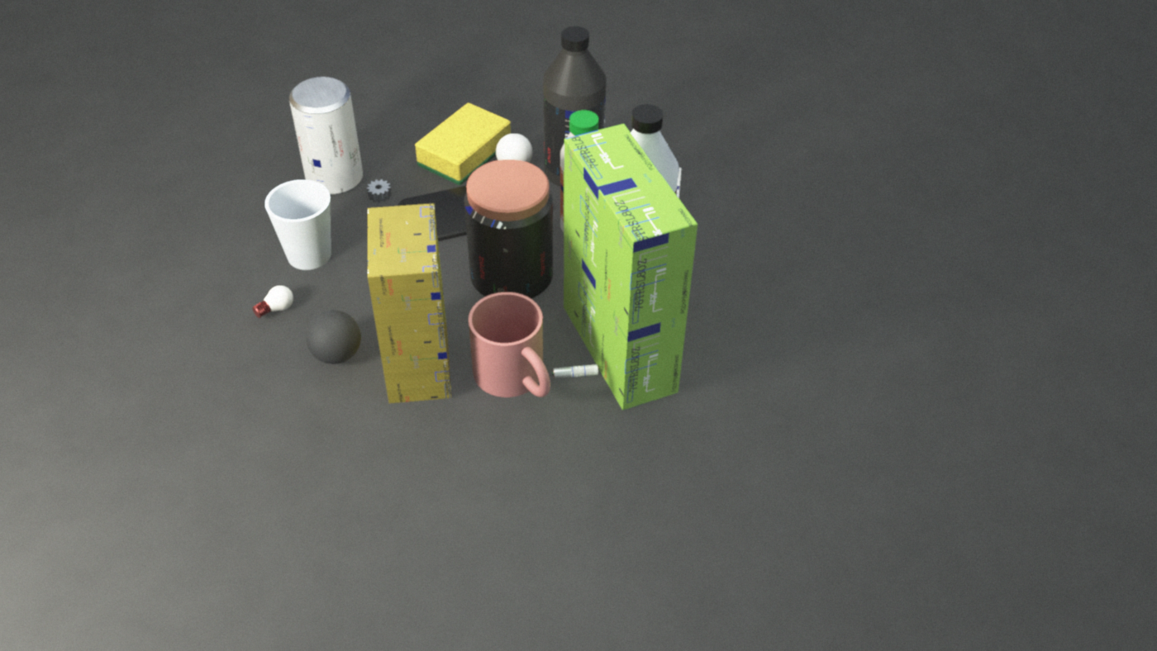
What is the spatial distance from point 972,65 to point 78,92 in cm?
116.0

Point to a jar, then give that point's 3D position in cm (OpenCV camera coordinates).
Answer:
(509,228), at (-6.8, -9.5, 113.7)

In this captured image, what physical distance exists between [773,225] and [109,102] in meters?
0.839

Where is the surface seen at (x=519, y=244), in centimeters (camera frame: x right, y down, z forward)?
(-5.9, -8.0, 115.5)

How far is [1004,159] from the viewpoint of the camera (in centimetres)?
139.6

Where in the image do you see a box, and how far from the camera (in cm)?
[408, 301], 102.7 cm

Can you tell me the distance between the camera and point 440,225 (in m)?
1.291

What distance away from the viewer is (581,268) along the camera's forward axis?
3.667 ft

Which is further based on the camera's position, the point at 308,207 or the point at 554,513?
the point at 308,207

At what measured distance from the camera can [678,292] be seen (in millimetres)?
1029

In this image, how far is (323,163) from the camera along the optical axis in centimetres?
129.9

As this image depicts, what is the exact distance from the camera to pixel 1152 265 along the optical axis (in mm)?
1272

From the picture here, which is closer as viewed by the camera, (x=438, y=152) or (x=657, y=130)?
(x=657, y=130)

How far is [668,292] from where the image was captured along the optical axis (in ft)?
3.360

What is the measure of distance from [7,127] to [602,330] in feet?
2.698

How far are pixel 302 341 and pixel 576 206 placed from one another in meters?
0.323

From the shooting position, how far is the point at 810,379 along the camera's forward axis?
115.2cm

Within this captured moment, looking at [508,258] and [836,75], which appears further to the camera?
[836,75]

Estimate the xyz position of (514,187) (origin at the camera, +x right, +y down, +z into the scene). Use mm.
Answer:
(-64, -138, 1150)
